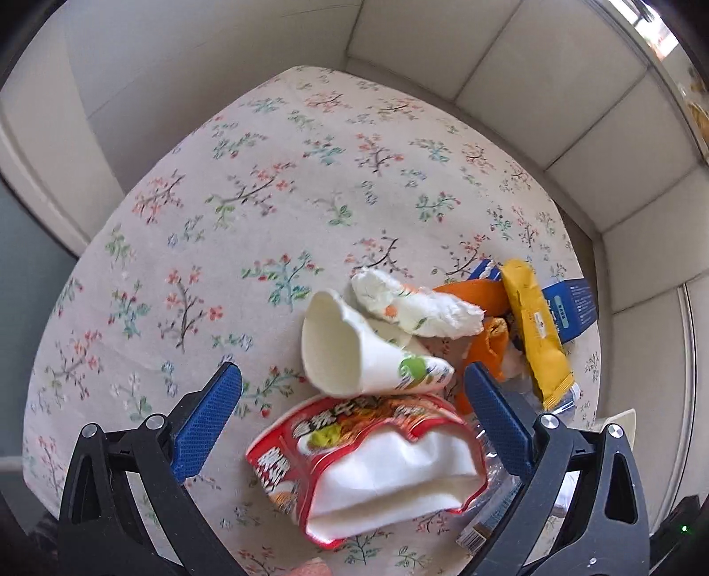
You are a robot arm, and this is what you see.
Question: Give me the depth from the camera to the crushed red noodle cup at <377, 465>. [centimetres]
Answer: 9.0

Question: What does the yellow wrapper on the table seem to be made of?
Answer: It seems to be made of thin, flexible plastic.

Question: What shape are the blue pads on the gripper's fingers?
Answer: Roughly rectangular

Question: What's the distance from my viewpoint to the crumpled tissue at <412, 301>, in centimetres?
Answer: 16.3

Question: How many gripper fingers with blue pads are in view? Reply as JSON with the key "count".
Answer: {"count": 2}

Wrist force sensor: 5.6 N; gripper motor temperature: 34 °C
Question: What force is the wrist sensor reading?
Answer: 5.6 N

